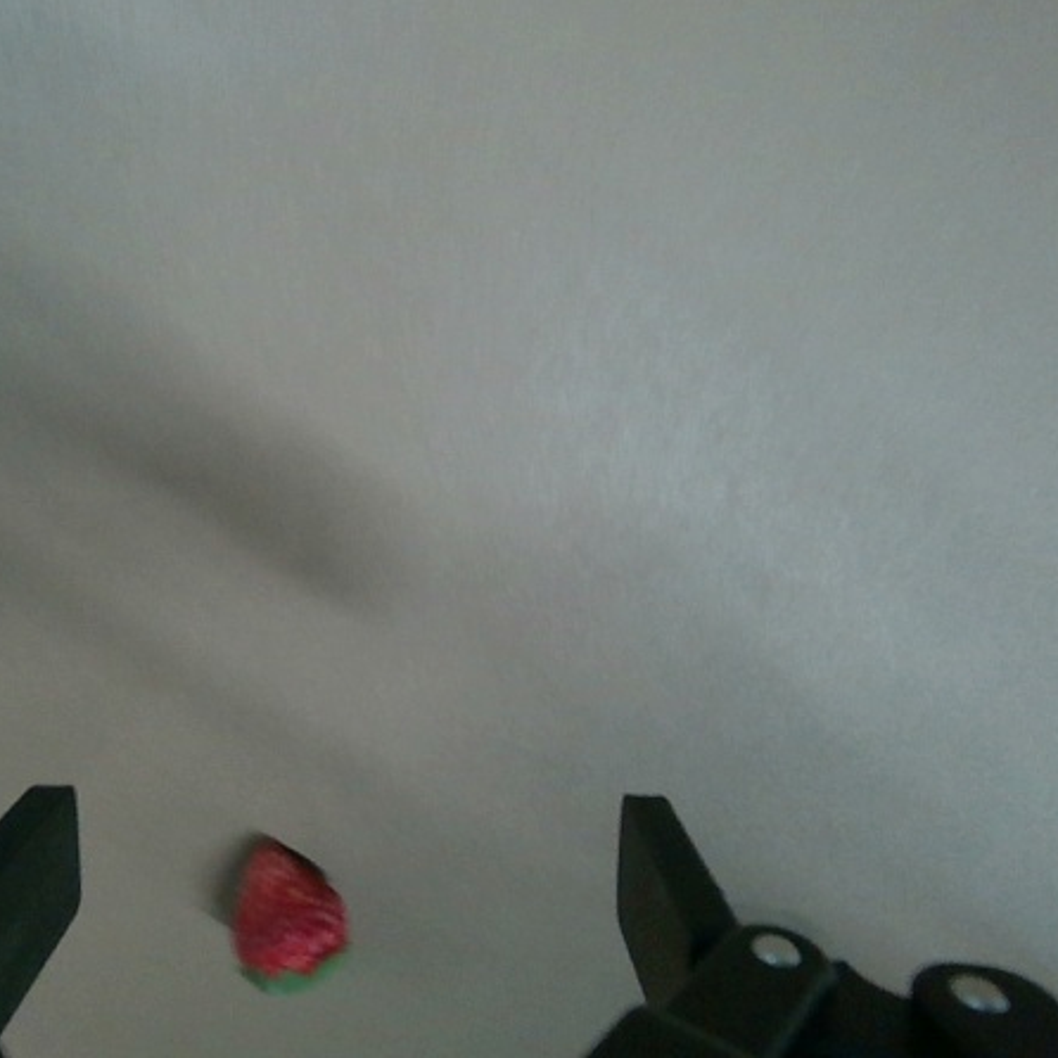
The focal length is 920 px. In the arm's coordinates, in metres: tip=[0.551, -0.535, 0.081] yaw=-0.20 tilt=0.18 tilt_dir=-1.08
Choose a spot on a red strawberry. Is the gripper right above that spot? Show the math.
Red strawberry: pixel (292, 921)
Where the gripper would land: (331, 658)
Offset right in the picture ≈ -0.014 m
Offset up in the picture ≈ -0.065 m
Picture right, in the arm's axes = (cos(yaw), sin(yaw)) = (cos(-0.20), sin(-0.20)) = (0.980, -0.199)
Picture up, in the arm's axes = (-sin(yaw), cos(yaw)) = (0.199, 0.980)
Move = offset right · picture right + offset up · picture up = -0.014 · (0.980, -0.199) + (-0.065) · (0.199, 0.980) = (-0.027, -0.061) m
Goal = tip + move = (0.551, -0.535) + (-0.027, -0.061) = (0.524, -0.596) m
Length of the move = √((-0.027)² + (-0.061)²) = 0.067 m
Lined up (within 0.02 m)? 0.067 ≥ 0.02, so no
